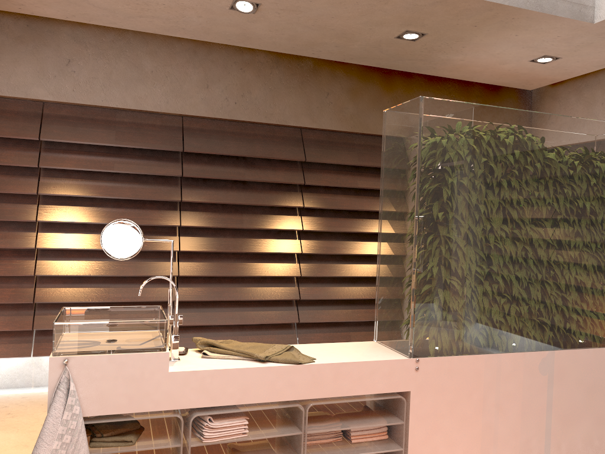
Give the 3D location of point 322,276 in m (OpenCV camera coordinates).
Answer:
(0.17, 0.41, 4.36)

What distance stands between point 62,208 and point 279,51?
6.47 feet

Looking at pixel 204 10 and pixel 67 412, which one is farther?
pixel 204 10

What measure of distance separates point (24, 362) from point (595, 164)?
3924mm

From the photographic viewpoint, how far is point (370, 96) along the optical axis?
454 centimetres

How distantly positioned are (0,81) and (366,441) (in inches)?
131

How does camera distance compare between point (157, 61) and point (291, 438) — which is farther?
point (157, 61)

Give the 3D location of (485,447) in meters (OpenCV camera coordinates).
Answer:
(0.89, 1.08, 2.55)

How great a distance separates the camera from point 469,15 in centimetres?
317

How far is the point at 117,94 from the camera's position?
387 cm

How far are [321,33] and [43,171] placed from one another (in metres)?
2.19

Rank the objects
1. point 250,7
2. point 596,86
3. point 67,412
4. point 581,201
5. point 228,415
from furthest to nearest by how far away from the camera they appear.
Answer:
point 596,86
point 250,7
point 581,201
point 228,415
point 67,412

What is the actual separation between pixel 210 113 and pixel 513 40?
88.7 inches

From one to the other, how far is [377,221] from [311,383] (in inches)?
98.5

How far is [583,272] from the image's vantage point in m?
2.73

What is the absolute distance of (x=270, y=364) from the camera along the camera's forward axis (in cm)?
221

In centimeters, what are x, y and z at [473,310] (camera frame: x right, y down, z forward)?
(82, 40, 251)

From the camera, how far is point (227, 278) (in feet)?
13.7

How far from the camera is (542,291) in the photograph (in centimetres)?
265

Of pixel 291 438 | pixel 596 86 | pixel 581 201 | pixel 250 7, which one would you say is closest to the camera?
pixel 291 438

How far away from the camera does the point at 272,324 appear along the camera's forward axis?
14.2 ft

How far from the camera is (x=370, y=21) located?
10.9 feet

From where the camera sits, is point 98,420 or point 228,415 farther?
point 228,415
